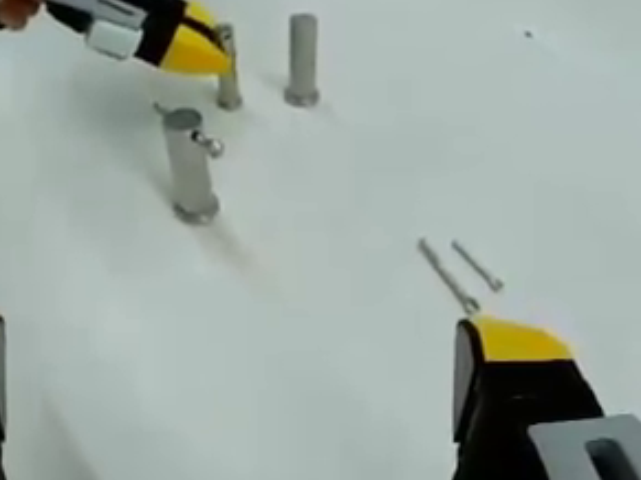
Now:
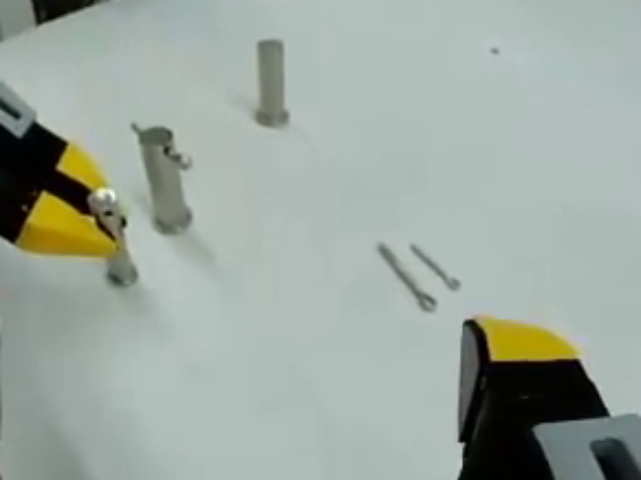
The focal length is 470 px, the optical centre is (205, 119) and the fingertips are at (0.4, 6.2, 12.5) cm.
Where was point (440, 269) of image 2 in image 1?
[483, 270]
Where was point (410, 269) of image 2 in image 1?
[452, 269]
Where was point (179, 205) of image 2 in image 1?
[205, 194]
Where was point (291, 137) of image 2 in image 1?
[322, 118]
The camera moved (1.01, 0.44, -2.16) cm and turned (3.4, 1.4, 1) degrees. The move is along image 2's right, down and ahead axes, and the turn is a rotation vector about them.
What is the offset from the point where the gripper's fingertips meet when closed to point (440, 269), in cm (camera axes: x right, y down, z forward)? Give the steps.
Match in image 1: (483, 270)
Lens distortion: too large to triangulate
Depth by eye ~ 22.6 cm
Right of the camera ~ 12.9 cm
Down from the camera ~ 8.3 cm
From the fingertips = (right, down, depth) - fingertips = (12.9, 8.3, 22.6) - (0.4, 6.2, 12.5) = (12.5, 2.1, 10.1) cm
Would closing now pinch that exact spot? no
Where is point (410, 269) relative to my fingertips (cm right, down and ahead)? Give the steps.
Match in image 1: (452, 269)
Lens distortion: too large to triangulate
Depth by eye ~ 23.1 cm
Right of the camera ~ 11.3 cm
Down from the camera ~ 8.3 cm
From the fingertips = (right, down, depth) - fingertips = (11.3, 8.3, 23.1) - (0.4, 6.2, 12.5) = (10.9, 2.1, 10.6) cm
Would closing now pinch that exact spot? no
